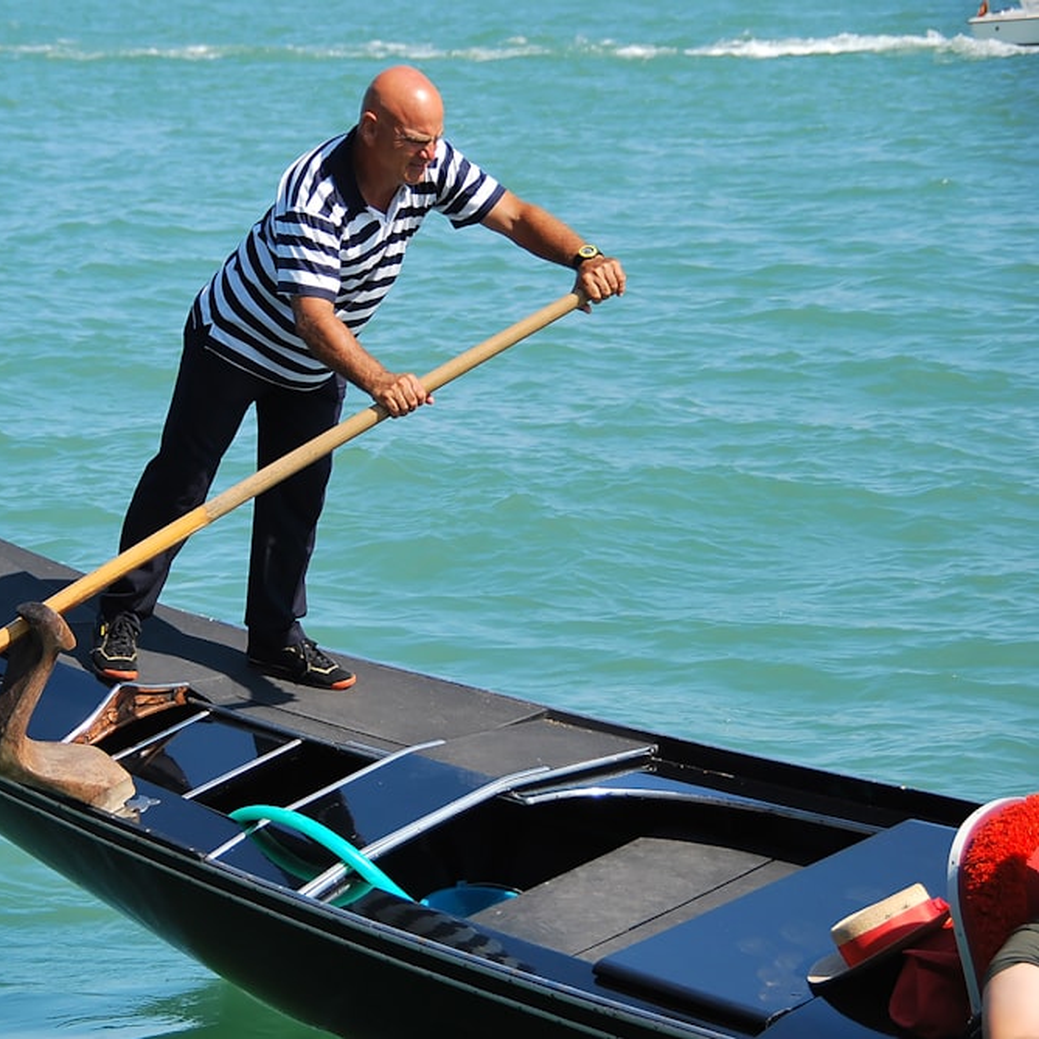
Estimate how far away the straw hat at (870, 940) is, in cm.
489.1
